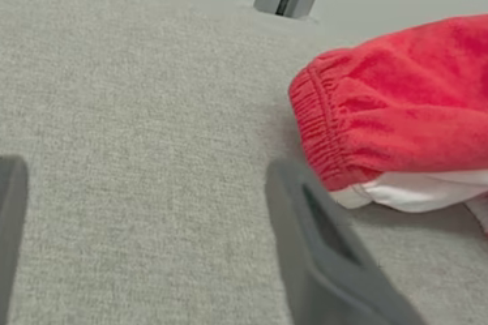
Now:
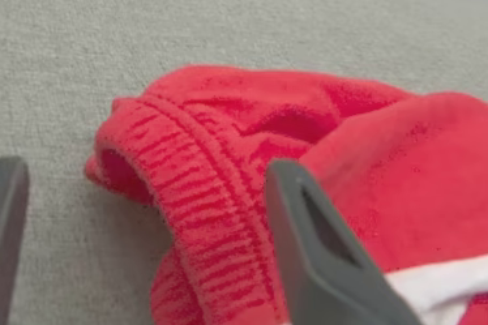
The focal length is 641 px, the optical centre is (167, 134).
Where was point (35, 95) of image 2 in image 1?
[261, 131]
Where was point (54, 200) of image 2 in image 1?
hidden
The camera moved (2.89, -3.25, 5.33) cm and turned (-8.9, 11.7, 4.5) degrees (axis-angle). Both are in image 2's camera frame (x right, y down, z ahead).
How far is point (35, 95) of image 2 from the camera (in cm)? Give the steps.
Match in image 1: (261, 131)
Lens distortion: small
With the camera's turn undone = (261, 131) rotated by (8.9, -11.7, -4.5) degrees = (125, 28)
Parallax in x = 125 − 35 = 90 px
Pixels from centre = 125 − 167 = -42 px
Depth = (focal length × move right − pixels from centre × move ahead) / parallax = (641 × 2.89 − (-42) × 5.33) / 90 = (1852.49 − (-223.86)) / 90 = 2076.35 / 90 = 23.1 cm
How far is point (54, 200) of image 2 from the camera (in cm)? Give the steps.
Match in image 1: hidden, so can't triangulate
Depth ≈ 19.6 cm
